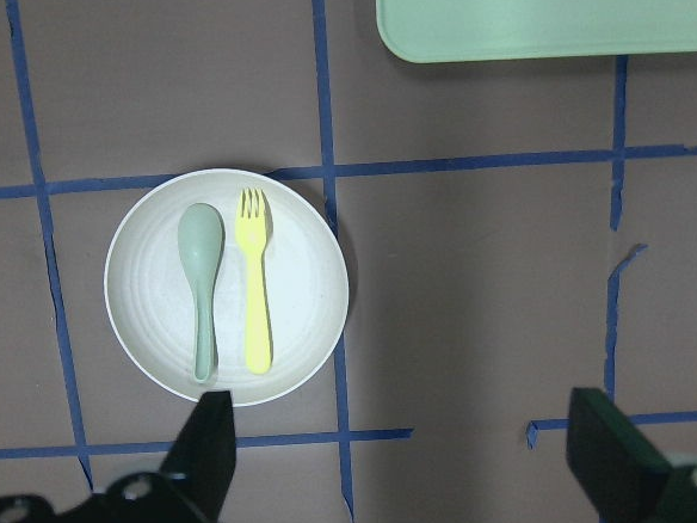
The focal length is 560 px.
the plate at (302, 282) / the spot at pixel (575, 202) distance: 239 mm
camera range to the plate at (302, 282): 480 mm
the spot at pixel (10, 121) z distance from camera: 457 mm
